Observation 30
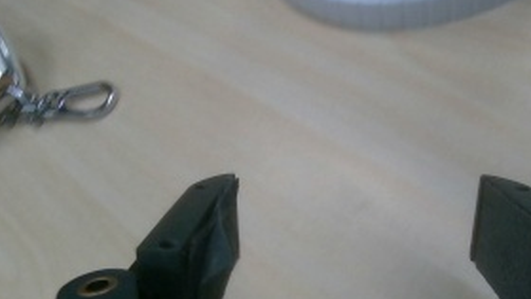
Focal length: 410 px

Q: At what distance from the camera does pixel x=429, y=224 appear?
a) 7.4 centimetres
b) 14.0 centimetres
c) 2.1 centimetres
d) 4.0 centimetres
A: b) 14.0 centimetres
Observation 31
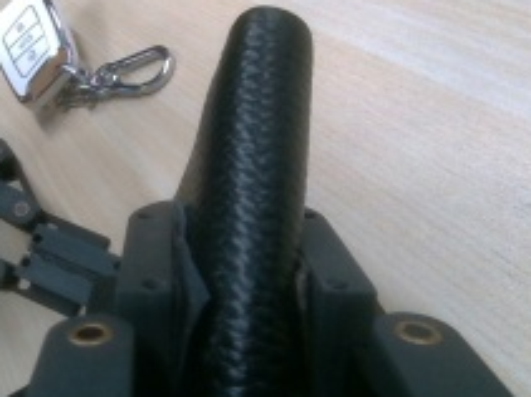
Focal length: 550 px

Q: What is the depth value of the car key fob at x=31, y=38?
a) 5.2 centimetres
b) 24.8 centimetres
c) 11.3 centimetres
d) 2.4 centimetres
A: b) 24.8 centimetres
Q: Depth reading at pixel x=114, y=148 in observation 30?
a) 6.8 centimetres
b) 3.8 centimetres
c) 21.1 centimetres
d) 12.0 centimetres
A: c) 21.1 centimetres
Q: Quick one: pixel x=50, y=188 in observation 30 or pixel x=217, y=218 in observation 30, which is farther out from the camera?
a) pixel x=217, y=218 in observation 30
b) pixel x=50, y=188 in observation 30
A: b) pixel x=50, y=188 in observation 30
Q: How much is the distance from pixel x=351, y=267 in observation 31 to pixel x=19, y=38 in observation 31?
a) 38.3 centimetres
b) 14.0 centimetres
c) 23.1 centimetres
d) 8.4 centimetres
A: c) 23.1 centimetres
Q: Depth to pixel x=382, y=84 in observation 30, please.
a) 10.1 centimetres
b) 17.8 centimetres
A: b) 17.8 centimetres
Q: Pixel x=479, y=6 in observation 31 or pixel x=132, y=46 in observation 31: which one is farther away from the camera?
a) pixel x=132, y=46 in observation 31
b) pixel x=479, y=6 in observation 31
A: a) pixel x=132, y=46 in observation 31
